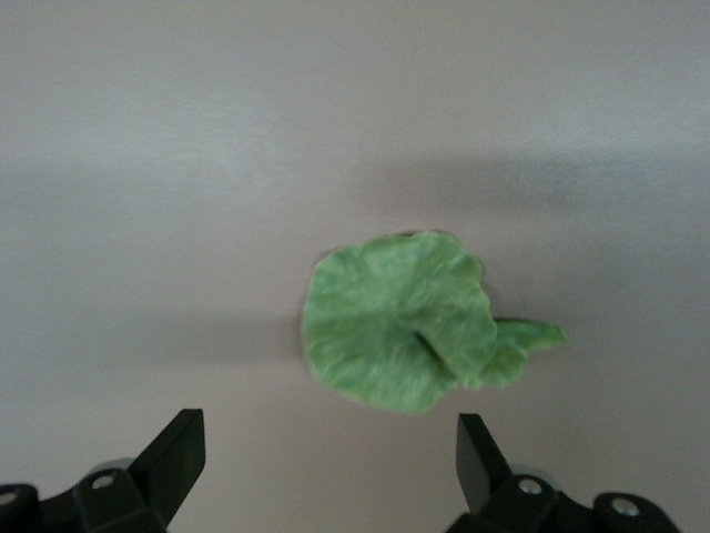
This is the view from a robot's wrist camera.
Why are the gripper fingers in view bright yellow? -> The gripper fingers you can see are black, not bright yellow.
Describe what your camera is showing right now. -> A green, leafy-looking item with wavy edges lies on a plain, pale greyish surface with soft shadows across it. Two black gripper fingers with round metal fasteners reach in from the bottom corners, and nothing is held between them.
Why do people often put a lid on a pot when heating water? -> A lid keeps heat and steam in, so the water boils sooner.
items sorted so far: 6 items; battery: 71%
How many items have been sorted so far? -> 6 items
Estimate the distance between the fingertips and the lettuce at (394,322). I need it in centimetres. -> 10.1
